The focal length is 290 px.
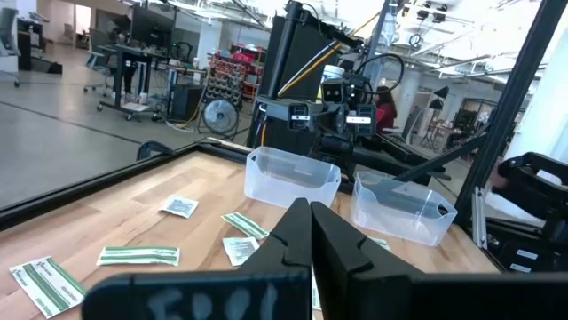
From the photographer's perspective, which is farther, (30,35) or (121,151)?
(30,35)

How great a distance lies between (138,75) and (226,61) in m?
1.046

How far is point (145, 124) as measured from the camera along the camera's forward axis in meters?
3.165

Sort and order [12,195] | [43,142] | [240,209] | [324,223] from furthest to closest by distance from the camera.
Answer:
[43,142] → [12,195] → [240,209] → [324,223]

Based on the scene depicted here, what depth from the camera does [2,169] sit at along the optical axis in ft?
6.018

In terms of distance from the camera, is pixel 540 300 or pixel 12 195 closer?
pixel 540 300

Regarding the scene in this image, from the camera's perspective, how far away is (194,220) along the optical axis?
39.0cm

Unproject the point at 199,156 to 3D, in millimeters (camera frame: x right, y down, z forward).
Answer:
(-180, -12, 595)

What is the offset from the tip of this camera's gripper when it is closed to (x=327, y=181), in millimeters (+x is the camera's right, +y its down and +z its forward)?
(71, 19, 462)

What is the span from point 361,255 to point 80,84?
5.085 metres

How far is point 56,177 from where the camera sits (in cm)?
187.0

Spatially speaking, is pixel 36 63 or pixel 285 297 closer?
pixel 285 297

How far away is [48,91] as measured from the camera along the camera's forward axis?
11.478 ft

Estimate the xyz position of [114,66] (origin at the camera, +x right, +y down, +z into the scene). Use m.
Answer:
(-1.990, -1.116, 3.307)

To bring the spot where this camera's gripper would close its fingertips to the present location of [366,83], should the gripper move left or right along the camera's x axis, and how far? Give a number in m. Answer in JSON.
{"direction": "right", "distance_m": 0.149}

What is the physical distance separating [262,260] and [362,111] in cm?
51.9

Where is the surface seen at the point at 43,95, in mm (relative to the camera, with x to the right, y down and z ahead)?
(-2840, -783, 3329)

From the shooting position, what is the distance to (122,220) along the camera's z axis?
0.360 meters

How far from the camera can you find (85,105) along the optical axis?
10.875ft

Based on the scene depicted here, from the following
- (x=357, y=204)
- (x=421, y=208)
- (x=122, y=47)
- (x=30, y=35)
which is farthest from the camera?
(x=30, y=35)

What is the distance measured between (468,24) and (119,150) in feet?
13.117

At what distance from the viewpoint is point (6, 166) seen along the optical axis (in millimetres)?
1867

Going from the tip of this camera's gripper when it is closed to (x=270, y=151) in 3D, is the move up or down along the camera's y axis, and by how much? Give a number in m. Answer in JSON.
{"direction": "up", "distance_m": 0.041}

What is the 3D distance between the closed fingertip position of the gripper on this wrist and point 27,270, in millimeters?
308

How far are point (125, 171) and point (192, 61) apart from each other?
3584 mm

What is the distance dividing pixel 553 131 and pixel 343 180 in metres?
3.599

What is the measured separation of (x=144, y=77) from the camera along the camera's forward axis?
3.352m
